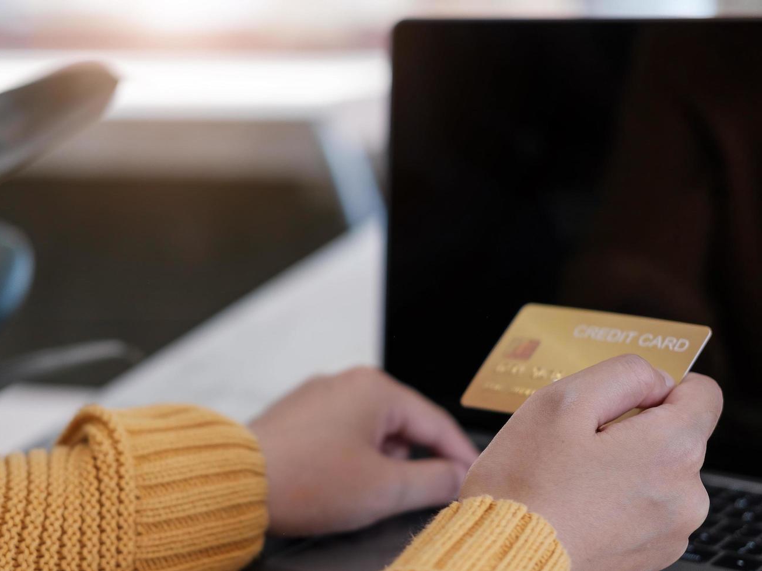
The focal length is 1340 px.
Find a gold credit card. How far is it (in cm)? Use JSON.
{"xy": [575, 350], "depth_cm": 49.7}
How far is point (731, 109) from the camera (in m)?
0.557
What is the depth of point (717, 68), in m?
0.561
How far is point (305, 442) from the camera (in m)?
0.585
